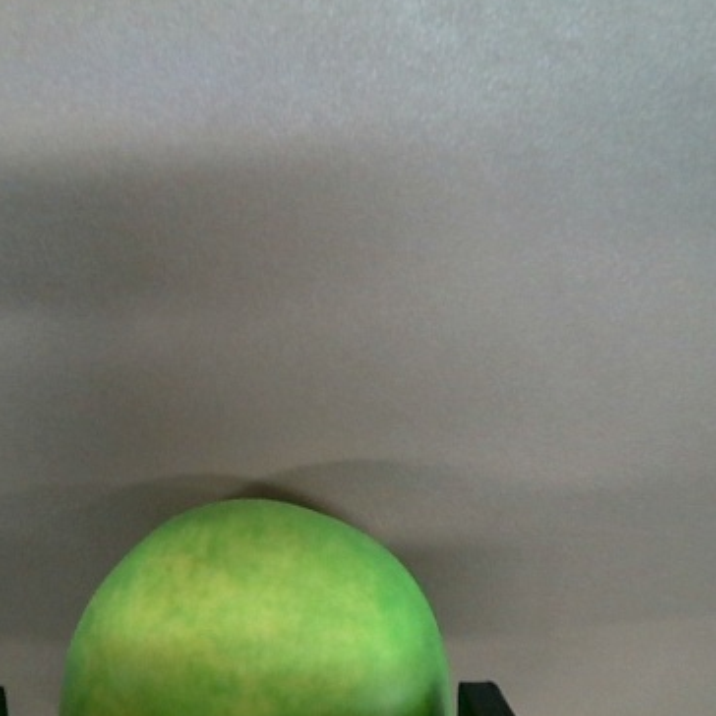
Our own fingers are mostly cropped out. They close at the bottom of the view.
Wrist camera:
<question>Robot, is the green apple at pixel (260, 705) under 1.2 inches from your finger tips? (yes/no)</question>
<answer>No.</answer>
